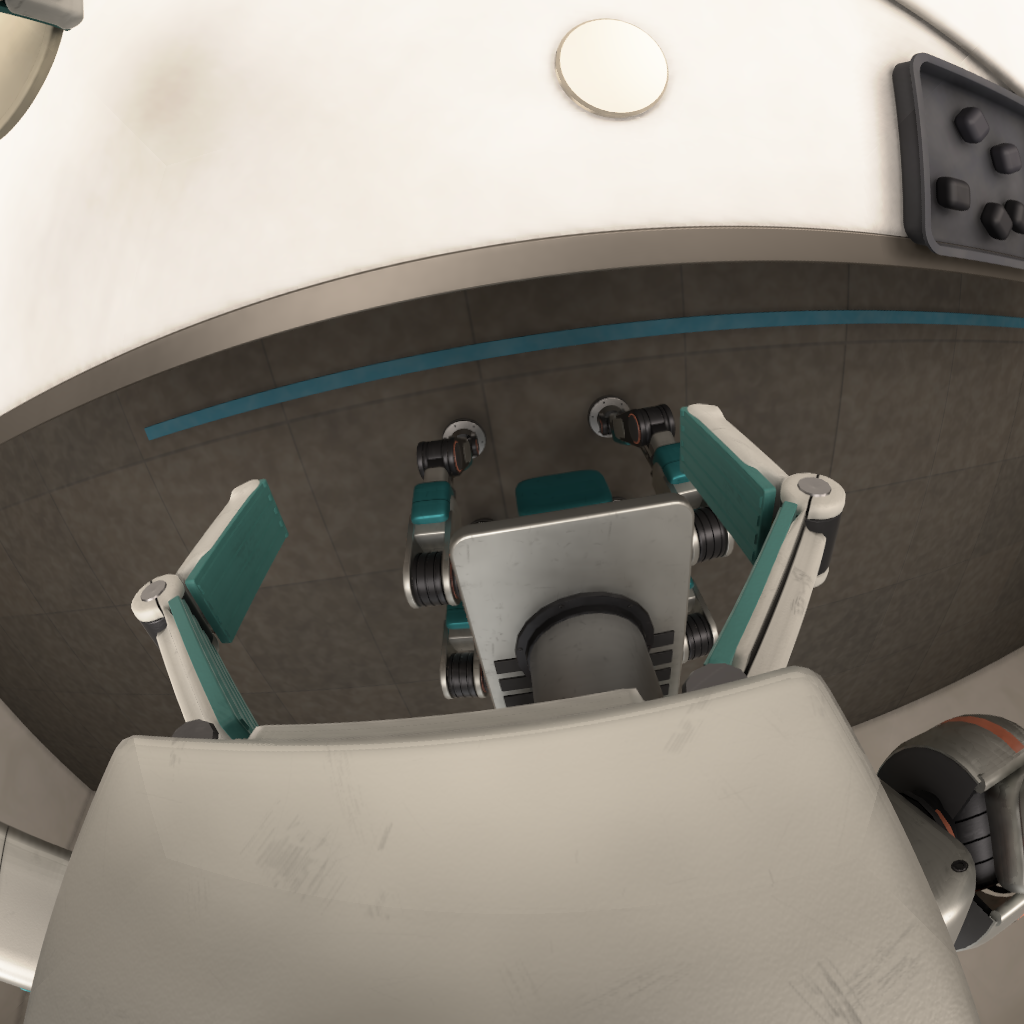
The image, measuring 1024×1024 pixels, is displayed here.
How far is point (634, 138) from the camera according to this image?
26.4 centimetres

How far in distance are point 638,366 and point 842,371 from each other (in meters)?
0.560

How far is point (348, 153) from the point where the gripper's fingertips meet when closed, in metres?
0.249

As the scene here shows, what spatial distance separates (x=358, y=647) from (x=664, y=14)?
154.3 cm

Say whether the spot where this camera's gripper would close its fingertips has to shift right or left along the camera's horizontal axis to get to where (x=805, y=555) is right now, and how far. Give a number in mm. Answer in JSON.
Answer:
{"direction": "right", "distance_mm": 78}

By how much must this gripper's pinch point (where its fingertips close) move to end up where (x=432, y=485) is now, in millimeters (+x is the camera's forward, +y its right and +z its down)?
(604, -108, -27)

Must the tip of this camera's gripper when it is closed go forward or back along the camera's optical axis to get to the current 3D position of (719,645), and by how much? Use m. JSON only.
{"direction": "back", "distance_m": 0.094}

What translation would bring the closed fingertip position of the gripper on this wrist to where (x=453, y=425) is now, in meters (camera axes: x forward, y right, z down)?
(0.911, -0.112, -0.172)

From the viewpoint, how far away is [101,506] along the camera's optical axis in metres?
1.139

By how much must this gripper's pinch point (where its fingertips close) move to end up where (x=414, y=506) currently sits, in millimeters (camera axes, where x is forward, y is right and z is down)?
(588, -133, 6)

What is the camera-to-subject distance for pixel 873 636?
1.634 meters

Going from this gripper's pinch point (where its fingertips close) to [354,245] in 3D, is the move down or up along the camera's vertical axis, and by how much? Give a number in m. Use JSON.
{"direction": "up", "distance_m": 0.160}

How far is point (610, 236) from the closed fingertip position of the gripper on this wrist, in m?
0.219

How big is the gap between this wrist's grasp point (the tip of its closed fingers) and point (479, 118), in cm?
24.7

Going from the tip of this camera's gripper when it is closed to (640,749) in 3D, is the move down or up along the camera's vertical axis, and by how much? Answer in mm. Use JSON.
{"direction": "down", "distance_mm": 38}

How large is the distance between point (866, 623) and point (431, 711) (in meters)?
1.635

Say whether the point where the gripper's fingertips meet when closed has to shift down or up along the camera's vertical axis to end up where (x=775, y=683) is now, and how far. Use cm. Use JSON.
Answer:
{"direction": "down", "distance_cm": 3.3}

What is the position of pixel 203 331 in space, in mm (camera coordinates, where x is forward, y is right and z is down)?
(304, -220, -129)

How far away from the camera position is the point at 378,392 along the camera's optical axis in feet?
3.455

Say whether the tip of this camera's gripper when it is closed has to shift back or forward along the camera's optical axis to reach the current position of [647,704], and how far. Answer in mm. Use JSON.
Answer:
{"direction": "back", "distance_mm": 119}
